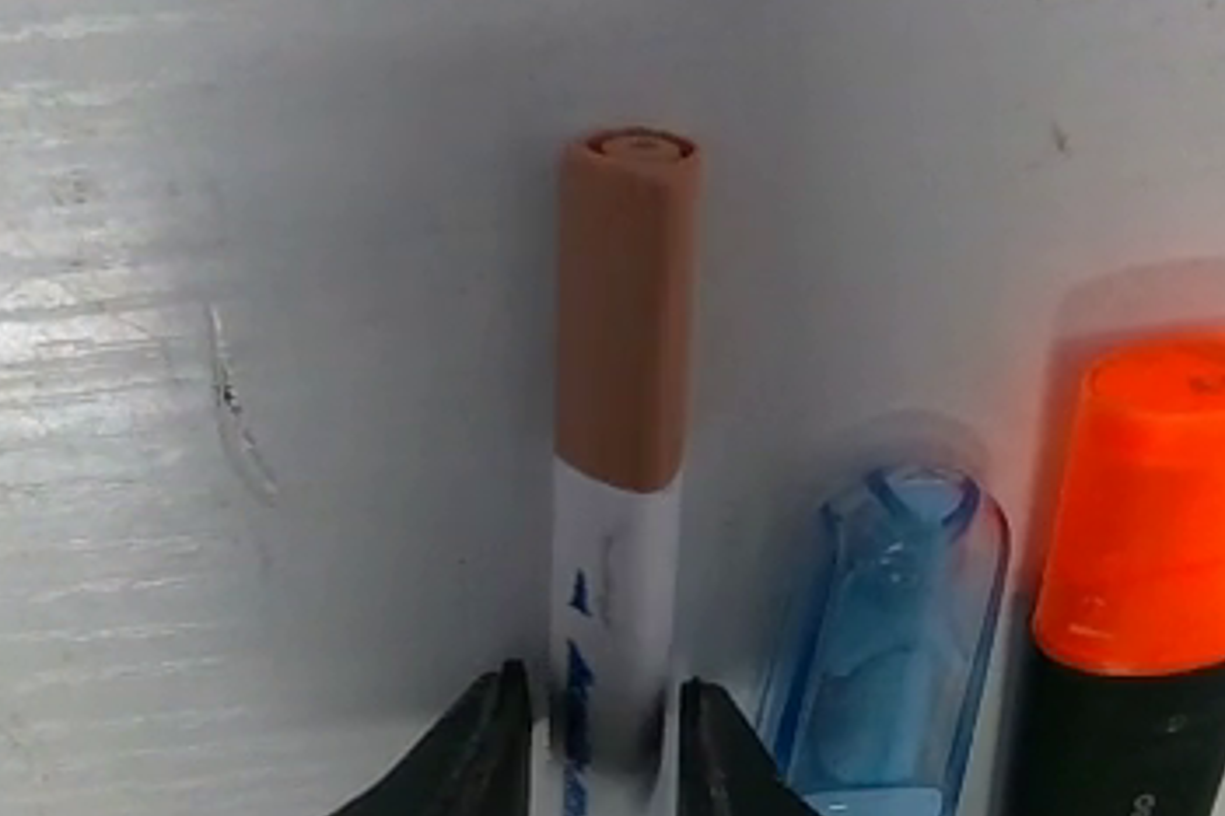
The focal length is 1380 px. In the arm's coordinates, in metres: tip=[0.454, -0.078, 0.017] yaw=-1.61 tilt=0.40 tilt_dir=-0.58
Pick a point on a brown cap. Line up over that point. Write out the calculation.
Brown cap: at (631, 183)
Spot straight below the gripper: (605, 707)
Error right in the image ≈ 0.003 m
Error up in the image ≈ 0.058 m
Image right, in the arm's axes = (cos(yaw), sin(yaw)) = (cos(-1.61), sin(-1.61)) = (-0.039, -0.999)
Image up, in the arm's axes = (-sin(yaw), cos(yaw)) = (0.999, -0.039)
Move = error right × image right + error up × image up = 0.003 × (-0.039, -0.999) + 0.058 × (0.999, -0.039) = (0.058, -0.005) m
Target = tip + move = (0.454, -0.078) + (0.058, -0.005) = (0.512, -0.083) m
Distance to move = √(0.058² + (-0.005)²) = 0.058 m
Lined up before moving (within 0.02 m)? 0.058 ≥ 0.02, so no
